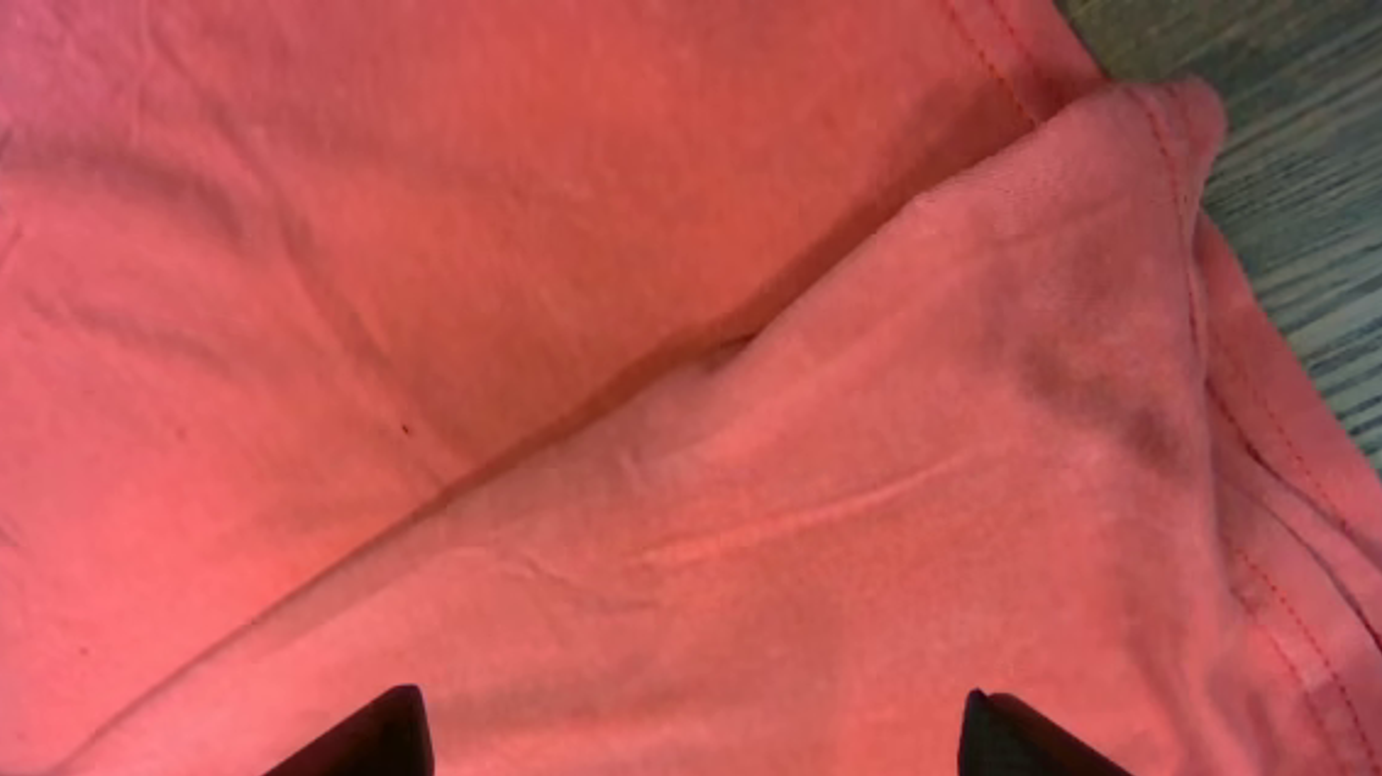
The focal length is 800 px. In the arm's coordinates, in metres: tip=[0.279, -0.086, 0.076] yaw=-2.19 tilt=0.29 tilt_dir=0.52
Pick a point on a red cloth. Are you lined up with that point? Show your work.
Red cloth: at (347, 233)
Where the gripper would land: (817, 480)
Gap right in the picture ~ -0.115 m
Gap up in the picture ~ 0.051 m
Picture right, in the arm's axes = (cos(yaw), sin(yaw)) = (cos(-2.19), sin(-2.19)) = (-0.580, -0.814)
Picture up, in the arm's axes = (-sin(yaw), cos(yaw)) = (0.814, -0.580)
Move = gap right * picture right + gap up * picture up = -0.115 * (-0.580, -0.814) + 0.051 * (0.814, -0.580) = (0.108, 0.064) m
Target = tip + move = (0.279, -0.086) + (0.108, 0.064) = (0.387, -0.022) m
Distance to move = sqrt(0.108**2 + 0.064**2) = 0.126 m
Lined up (within 0.02 m)? 0.126 >= 0.02, so no
